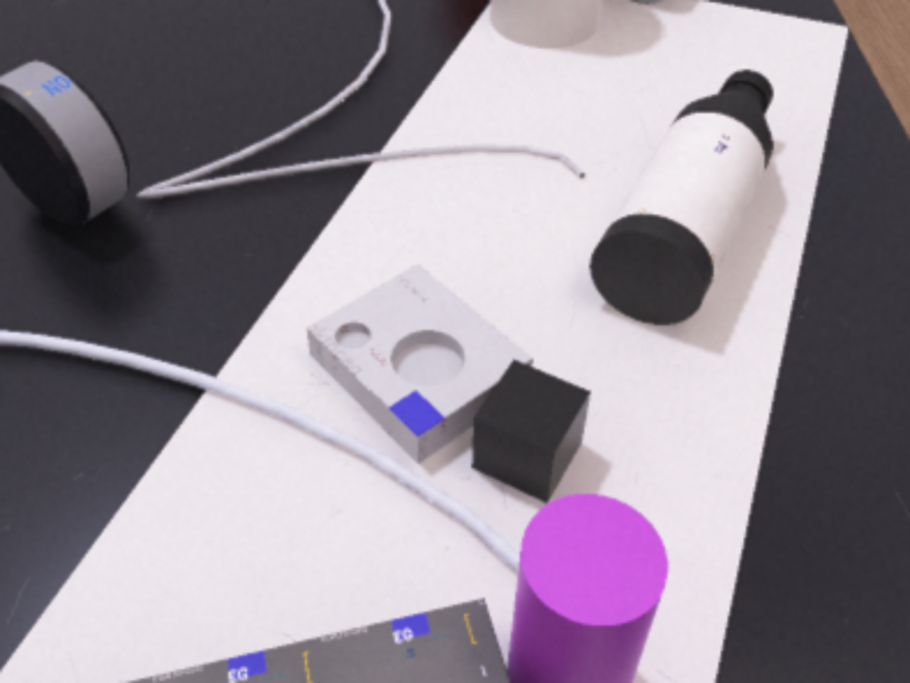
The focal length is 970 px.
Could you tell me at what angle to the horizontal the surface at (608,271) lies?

around 90°

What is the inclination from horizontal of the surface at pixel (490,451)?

around 90°

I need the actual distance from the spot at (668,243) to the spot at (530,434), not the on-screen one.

around 5 inches

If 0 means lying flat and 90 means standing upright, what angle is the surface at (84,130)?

around 55°

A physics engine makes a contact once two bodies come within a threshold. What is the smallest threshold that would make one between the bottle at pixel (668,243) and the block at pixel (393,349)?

around 2 inches

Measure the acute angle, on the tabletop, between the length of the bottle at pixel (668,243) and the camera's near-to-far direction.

around 27°

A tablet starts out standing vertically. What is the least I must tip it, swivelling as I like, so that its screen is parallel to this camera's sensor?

around 48°

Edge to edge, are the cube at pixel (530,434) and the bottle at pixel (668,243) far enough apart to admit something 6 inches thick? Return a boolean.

false

